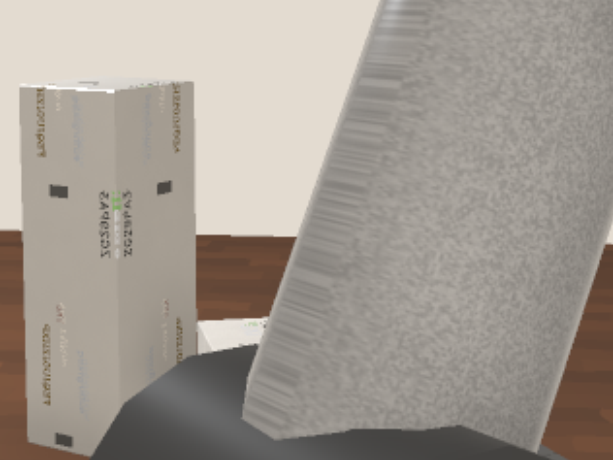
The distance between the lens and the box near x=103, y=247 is 81.8 cm.
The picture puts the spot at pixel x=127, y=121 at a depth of 80.9 cm.
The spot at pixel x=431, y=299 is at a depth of 39.0 cm.
